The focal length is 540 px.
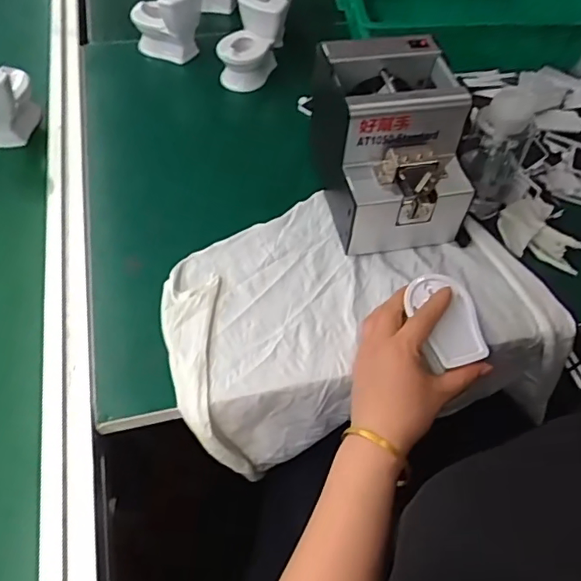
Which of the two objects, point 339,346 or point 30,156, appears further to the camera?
point 30,156

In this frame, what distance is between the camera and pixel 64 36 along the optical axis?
767 mm

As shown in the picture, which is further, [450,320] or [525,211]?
[525,211]

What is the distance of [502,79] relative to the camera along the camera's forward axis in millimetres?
718

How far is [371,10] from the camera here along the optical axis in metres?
0.896

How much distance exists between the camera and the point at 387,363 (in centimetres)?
43.8

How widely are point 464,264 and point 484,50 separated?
359 millimetres

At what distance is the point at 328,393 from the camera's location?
0.507 metres

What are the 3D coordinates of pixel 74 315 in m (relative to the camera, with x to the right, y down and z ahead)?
(-0.210, 0.025, 0.521)

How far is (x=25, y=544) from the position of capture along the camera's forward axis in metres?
0.412

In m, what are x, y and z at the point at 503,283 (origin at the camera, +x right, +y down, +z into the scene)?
(0.215, -0.007, 0.540)

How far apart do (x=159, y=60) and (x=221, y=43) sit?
0.119 metres

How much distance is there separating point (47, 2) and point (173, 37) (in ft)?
0.736

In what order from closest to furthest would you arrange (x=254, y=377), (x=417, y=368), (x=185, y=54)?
(x=417, y=368), (x=254, y=377), (x=185, y=54)

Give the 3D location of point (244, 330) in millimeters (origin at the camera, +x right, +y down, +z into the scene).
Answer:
(-44, 38, 514)

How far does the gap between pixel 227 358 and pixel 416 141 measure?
0.282 metres

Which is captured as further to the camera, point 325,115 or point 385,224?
point 325,115

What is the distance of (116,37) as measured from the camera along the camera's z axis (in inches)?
30.37

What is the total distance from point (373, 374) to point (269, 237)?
0.211 meters

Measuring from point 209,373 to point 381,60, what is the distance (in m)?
0.359

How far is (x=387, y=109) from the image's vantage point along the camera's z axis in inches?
19.73

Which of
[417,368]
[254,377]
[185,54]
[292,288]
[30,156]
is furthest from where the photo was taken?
[185,54]

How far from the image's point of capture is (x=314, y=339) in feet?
1.675
